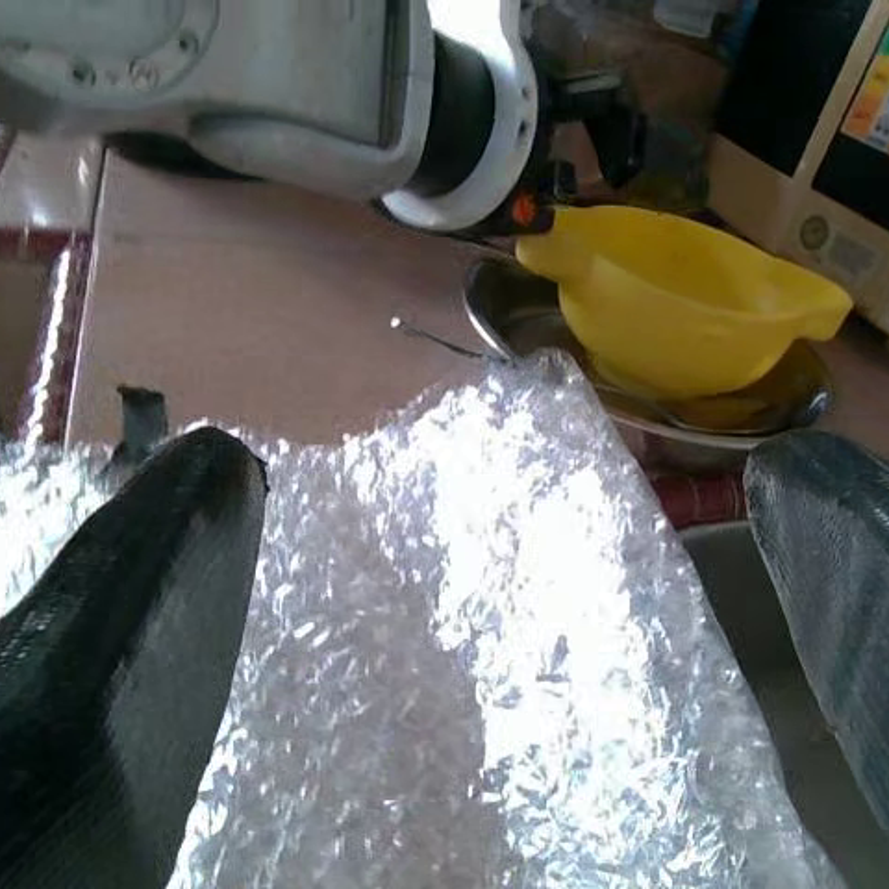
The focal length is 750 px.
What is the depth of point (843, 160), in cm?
40.6
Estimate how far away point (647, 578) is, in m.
0.182
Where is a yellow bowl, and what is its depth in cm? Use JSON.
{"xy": [684, 310], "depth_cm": 27.3}
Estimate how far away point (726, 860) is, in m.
0.132
